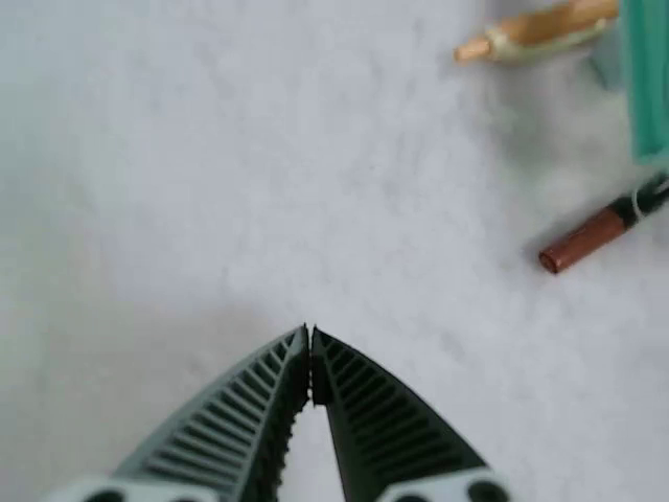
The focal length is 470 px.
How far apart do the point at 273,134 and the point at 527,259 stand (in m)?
0.127

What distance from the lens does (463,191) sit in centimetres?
21.5

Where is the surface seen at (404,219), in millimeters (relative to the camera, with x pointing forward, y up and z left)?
(214, 13, -36)

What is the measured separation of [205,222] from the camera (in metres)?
0.215

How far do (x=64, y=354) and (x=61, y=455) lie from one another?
4.3cm

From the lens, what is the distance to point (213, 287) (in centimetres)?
21.3

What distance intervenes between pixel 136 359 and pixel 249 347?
5.0 centimetres

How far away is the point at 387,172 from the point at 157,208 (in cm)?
10.6

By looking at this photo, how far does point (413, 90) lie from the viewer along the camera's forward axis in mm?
218

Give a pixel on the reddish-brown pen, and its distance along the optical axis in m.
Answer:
[591, 236], 0.204 m

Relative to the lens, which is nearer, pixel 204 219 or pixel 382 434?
pixel 382 434

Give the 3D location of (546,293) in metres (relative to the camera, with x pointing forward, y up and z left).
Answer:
(0.209, -0.020, -0.097)

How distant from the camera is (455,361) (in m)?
0.206

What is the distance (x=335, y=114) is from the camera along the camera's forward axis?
0.218m

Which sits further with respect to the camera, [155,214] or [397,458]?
[155,214]

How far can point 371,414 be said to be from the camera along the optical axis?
0.326 ft

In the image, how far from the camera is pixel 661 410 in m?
0.201
